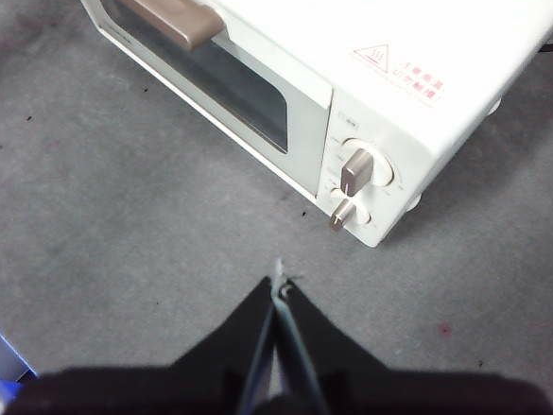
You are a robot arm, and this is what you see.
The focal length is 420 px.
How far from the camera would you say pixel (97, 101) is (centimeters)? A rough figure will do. The camera is 45 centimeters from pixel (97, 101).
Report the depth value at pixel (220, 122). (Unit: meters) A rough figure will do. Depth: 0.40 meters.
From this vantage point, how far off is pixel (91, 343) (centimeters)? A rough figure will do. Estimated at 37 centimeters.
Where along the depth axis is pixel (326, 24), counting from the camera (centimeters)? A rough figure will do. It's roughly 23 centimeters from the lens.
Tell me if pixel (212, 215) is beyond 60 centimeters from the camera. No
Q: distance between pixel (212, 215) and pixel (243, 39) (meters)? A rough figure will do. ~0.20 meters
